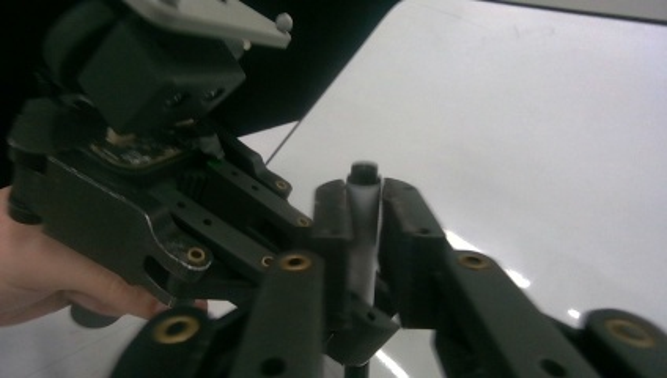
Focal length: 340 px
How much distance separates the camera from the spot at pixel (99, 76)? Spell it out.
four inches
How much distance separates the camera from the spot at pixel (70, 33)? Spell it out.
four inches
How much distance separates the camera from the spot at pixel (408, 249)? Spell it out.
three inches
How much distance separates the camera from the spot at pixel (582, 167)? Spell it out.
eight inches
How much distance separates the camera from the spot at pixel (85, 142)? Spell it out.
four inches
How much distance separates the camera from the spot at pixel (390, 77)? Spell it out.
twelve inches
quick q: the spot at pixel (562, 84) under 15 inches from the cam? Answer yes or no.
yes
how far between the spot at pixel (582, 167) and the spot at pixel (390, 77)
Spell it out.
seven inches
